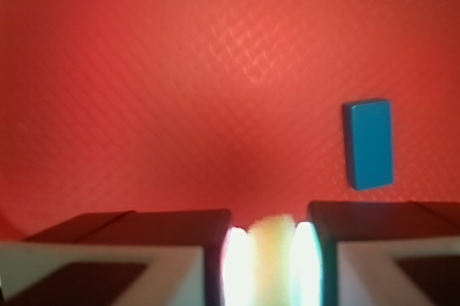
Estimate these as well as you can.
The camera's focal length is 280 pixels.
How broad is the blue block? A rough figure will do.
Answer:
Probably around 0.03 metres.
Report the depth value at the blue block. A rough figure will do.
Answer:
Somewhere near 0.19 metres.
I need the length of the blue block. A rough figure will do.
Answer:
Somewhere around 0.06 metres.
